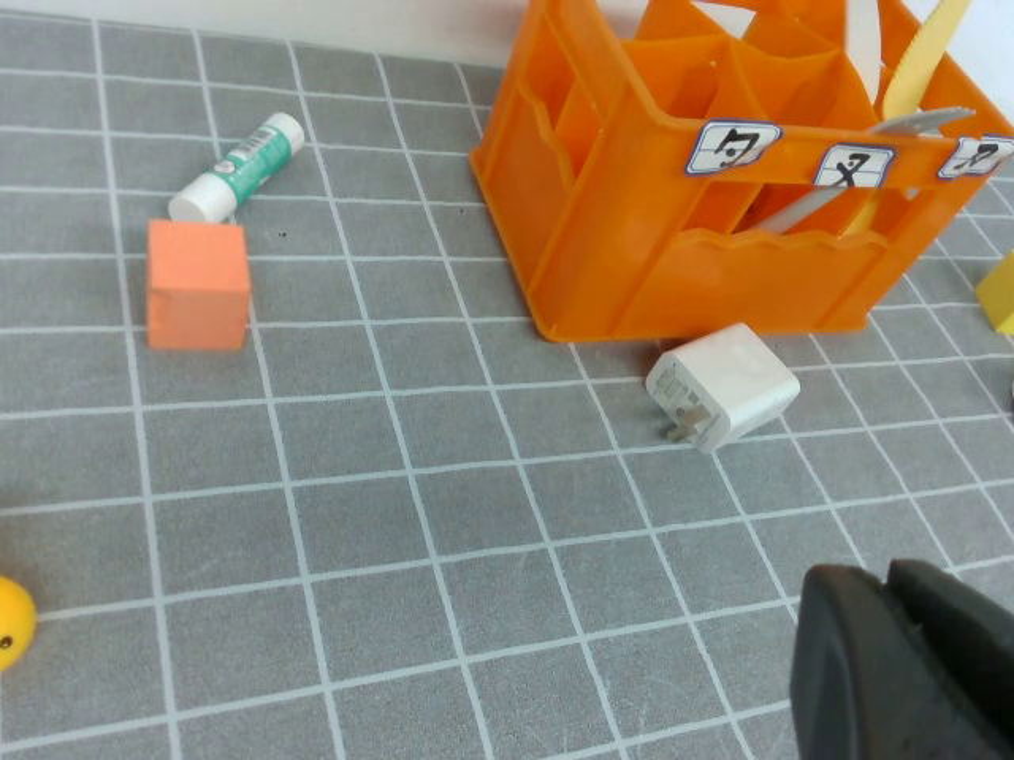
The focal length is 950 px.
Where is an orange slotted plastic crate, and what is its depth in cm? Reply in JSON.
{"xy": [664, 238], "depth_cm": 38.5}
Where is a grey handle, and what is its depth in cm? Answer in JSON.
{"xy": [808, 208], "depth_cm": 41.6}
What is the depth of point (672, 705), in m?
0.339
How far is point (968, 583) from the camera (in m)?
0.421
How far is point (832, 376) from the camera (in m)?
0.480
